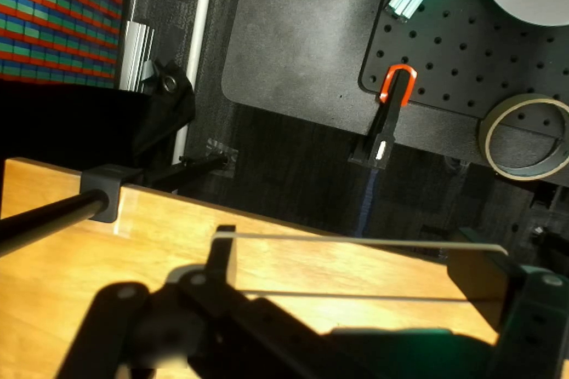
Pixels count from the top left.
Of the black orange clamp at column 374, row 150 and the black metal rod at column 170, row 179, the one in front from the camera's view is the black orange clamp.
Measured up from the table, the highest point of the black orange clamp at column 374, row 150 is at 0.03 m.
